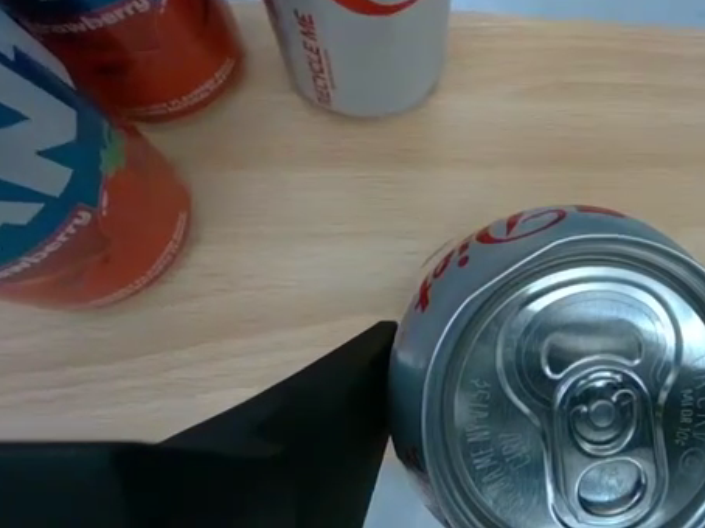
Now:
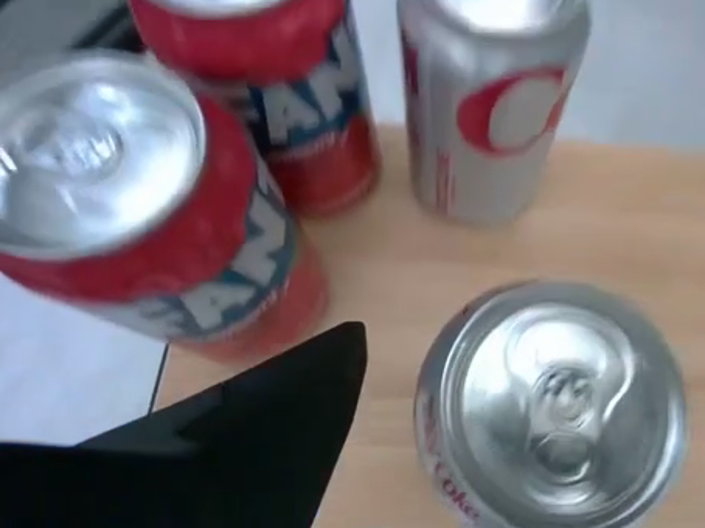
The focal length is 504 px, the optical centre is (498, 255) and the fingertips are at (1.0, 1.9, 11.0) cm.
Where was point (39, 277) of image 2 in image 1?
out of view
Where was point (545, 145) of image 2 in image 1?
[441, 3]
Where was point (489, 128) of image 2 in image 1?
out of view
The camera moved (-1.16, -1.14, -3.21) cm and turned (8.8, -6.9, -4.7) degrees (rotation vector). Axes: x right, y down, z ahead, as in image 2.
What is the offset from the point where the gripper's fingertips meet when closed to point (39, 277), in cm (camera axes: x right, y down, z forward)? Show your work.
In image 1: out of view, so can't triangulate
Estimated depth ≈ 11.2 cm
Right of the camera = (x - centre x) · depth / focal length = (39 - 498) · 11.2 / 504 = -10.2 cm
Down from the camera = (y - centre y) · depth / focal length = (277 - 255) · 11.2 / 504 = 0.5 cm
Offset = (right, down, depth) - fingertips = (-10.2, 0.5, 11.2) - (1.0, 1.9, 11.0) = (-11.2, -1.4, 0.2) cm
Between the fingers? no
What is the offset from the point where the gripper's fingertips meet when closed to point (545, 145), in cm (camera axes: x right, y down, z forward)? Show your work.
In image 1: (441, 3)
Lens distortion: small
Corrected for the turn = (441, 3) rotated by (-8.8, 6.9, 4.7) degrees = (520, 93)
Parallax in y = 93 - 145 = -52 px
Pixels from centre = 93 - 255 = -162 px
Depth = (focal length · move down - pixels from centre · move ahead) / parallax = (504 · (-1.14) - (-162) · (-3.21)) / (-52) = (-574.56 - 520.02) / (-52) = -1094.58 / (-52) = 21.0 cm
Right of the camera = (x - centre x) · depth / focal length = (545 - 498) · 21.0 / 504 = 2.0 cm
Down from the camera = (y - centre y) · depth / focal length = (145 - 255) · 21.0 / 504 = -4.6 cm
Offset = (right, down, depth) - fingertips = (2.0, -4.6, 21.0) - (1.0, 1.9, 11.0) = (1.0, -6.5, 10.0) cm
Between the fingers? no
